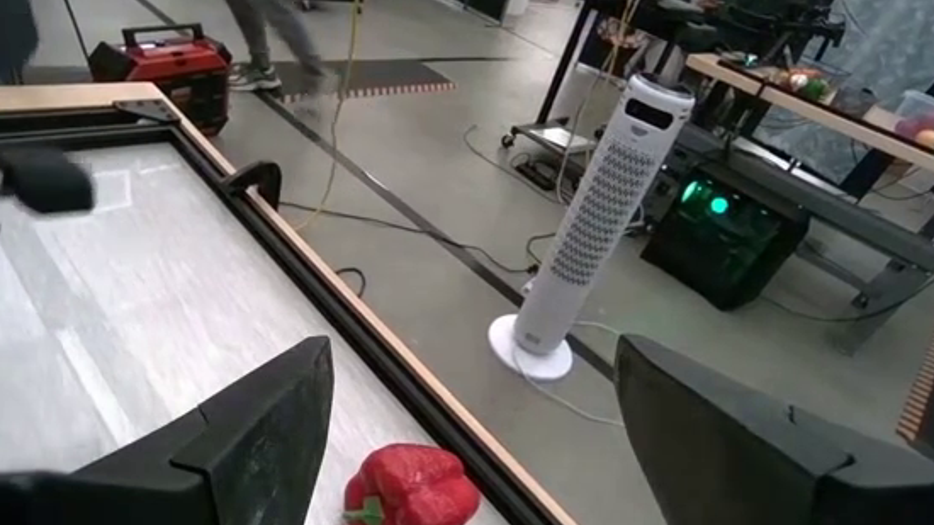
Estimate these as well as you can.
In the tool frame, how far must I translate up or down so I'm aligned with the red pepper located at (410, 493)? down by 7.4 inches
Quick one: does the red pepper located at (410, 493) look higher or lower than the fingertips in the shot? lower
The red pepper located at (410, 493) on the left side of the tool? yes
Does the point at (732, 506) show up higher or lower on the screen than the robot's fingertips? lower
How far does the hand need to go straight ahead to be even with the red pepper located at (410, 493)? 6.7 inches
